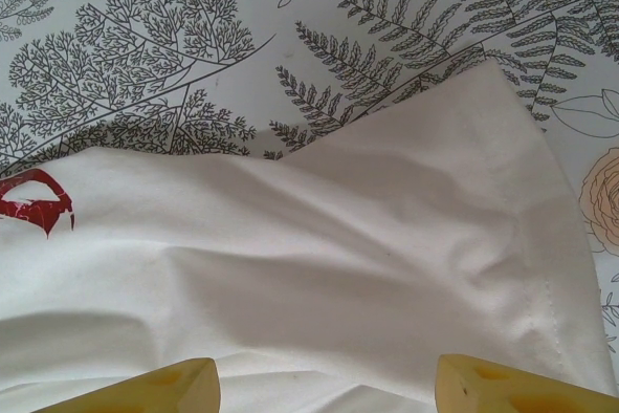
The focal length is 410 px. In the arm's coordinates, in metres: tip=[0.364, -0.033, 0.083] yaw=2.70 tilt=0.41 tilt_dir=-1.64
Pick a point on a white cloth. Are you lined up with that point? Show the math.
White cloth: at (330, 272)
Where the gripper would land: (351, 304)
Error right in the picture ≈ -0.008 m
Error up in the picture ≈ 0.013 m
Picture right, in the arm's axes = (cos(yaw), sin(yaw)) = (cos(2.70), sin(2.70)) = (-0.904, 0.427)
Picture up, in the arm's axes = (-sin(yaw), cos(yaw)) = (-0.427, -0.904)
Move = error right × picture right + error up × picture up = -0.008 × (-0.904, 0.427) + 0.013 × (-0.427, -0.904) = (0.002, -0.015) m
Target = tip + move = (0.364, -0.033) + (0.002, -0.015) = (0.366, -0.048) m
Distance to move = √(0.002² + (-0.015)²) = 0.015 m
Lined up (within 0.02 m)? 0.015 < 0.02, so yes
